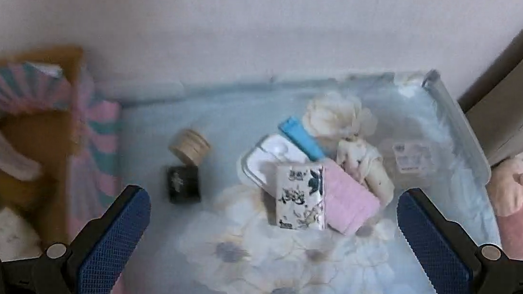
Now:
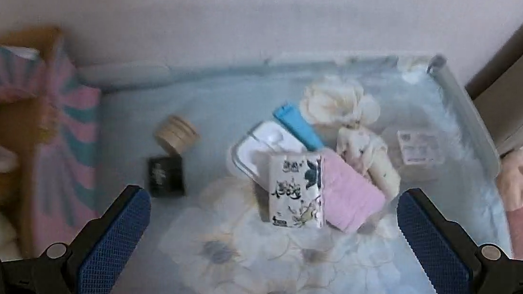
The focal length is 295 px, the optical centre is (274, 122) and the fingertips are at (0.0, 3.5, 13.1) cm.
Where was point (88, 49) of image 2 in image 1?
[109, 67]
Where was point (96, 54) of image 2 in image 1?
[117, 72]
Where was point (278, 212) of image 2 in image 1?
[284, 216]
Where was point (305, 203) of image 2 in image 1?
[309, 208]
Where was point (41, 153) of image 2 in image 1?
[72, 164]
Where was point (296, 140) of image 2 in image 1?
[300, 151]
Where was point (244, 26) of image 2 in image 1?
[253, 48]
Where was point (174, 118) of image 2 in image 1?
[189, 131]
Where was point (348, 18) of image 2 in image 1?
[347, 39]
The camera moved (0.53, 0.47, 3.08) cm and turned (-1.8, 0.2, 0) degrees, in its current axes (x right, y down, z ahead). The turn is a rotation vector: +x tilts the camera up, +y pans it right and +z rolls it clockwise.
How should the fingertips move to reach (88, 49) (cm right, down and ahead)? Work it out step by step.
Match in image 1: (109, 67)
Lens distortion: too large to triangulate
Estimated depth ≈ 23.5 cm
Right of the camera ≈ -17.8 cm
Down from the camera ≈ -7.0 cm
From the fingertips = (right, down, depth) − fingertips = (-17.8, -7.0, 23.5) − (0.0, 3.5, 13.1) = (-17.8, -10.5, 10.4) cm
Is that point where the fingertips would close? no
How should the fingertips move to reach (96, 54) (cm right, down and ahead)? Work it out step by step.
Match in image 1: (117, 72)
Lens distortion: too large to triangulate
Estimated depth ≈ 24.3 cm
Right of the camera ≈ -17.3 cm
Down from the camera ≈ -6.5 cm
From the fingertips = (right, down, depth) − fingertips = (-17.3, -6.5, 24.3) − (0.0, 3.5, 13.1) = (-17.3, -10.0, 11.2) cm
Is that point where the fingertips would close? no
